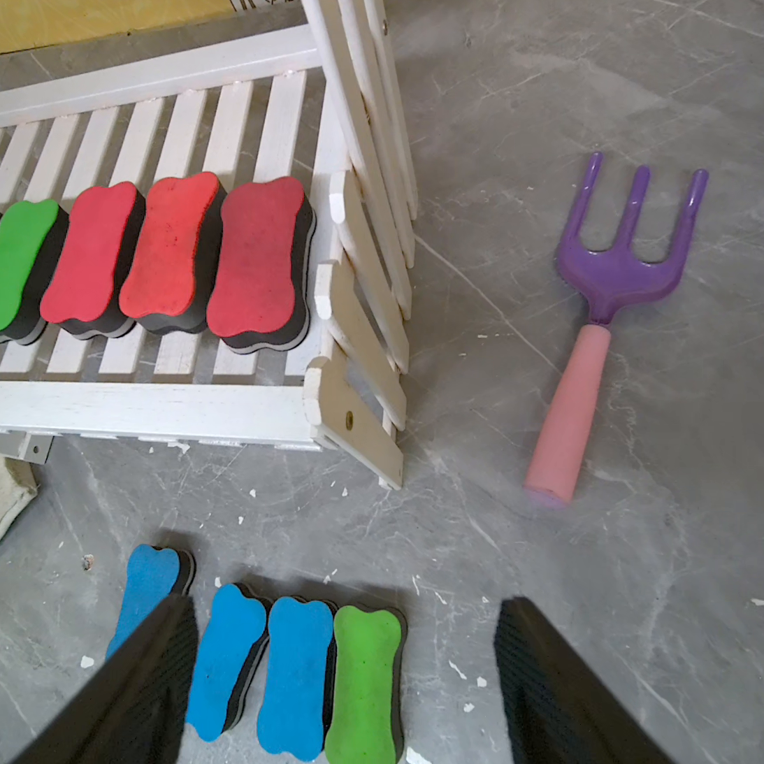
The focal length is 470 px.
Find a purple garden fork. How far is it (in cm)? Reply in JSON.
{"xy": [618, 282], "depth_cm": 29.7}
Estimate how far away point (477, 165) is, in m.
0.367
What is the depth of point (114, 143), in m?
0.291
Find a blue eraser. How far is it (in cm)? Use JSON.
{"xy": [291, 732], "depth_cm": 25.2}
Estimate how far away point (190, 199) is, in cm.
21.8
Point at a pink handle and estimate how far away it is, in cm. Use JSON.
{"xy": [557, 459], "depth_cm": 25.9}
